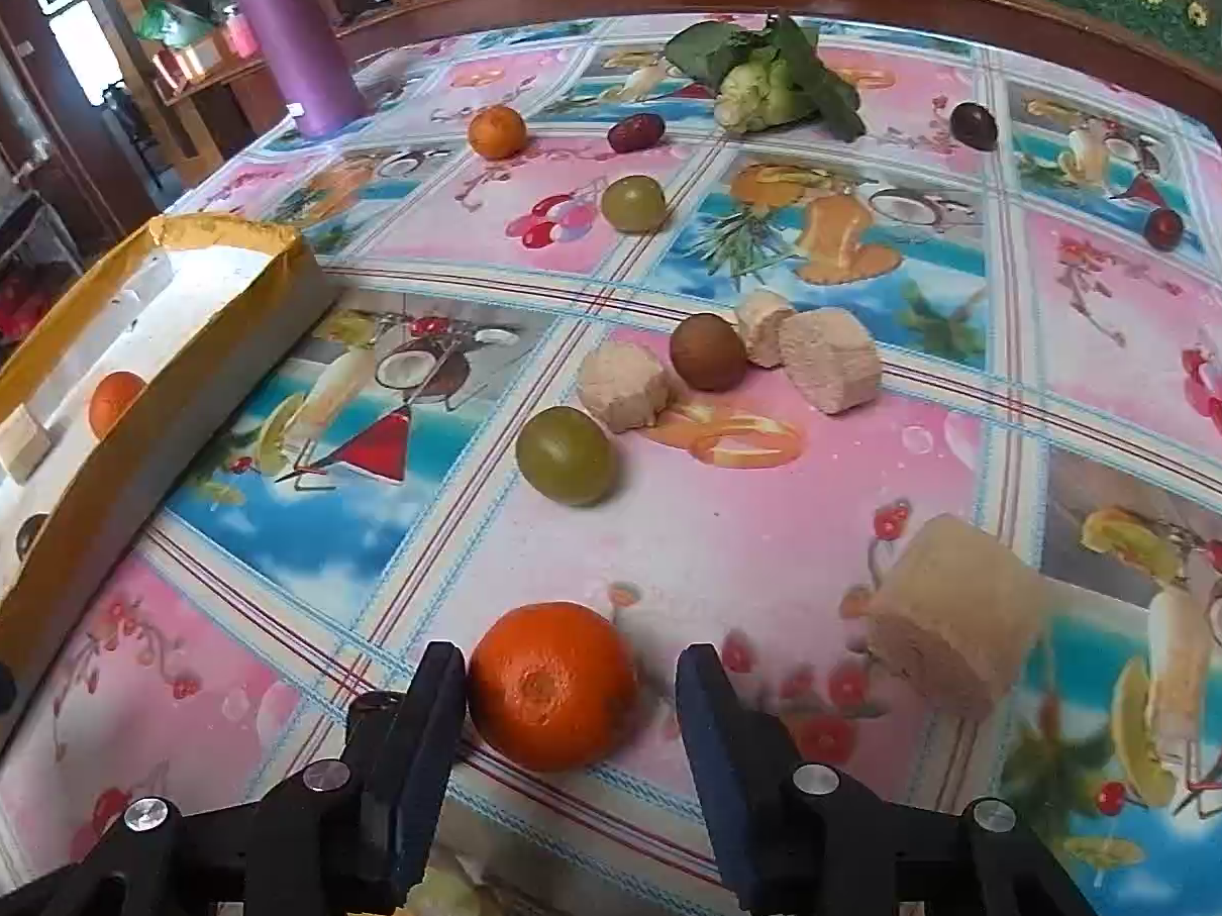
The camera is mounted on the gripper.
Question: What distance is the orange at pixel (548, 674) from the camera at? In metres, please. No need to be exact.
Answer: Estimated at 0.11m.

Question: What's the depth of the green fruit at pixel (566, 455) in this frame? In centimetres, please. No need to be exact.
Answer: Roughly 15cm.

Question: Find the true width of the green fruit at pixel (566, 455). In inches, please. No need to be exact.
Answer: Roughly 1in.

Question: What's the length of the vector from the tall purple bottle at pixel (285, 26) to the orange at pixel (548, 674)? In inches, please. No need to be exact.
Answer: About 21in, straight-line.

